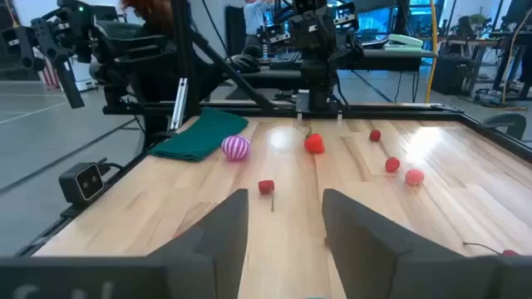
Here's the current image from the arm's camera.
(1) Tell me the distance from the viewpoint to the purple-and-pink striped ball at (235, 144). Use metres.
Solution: 0.502m
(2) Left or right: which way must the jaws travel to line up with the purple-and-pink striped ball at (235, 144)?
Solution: left
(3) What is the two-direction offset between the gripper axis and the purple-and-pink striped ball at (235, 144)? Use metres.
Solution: 0.064m left / 0.110m down
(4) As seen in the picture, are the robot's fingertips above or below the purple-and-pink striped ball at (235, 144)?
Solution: below
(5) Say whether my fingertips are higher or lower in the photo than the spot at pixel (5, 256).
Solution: higher
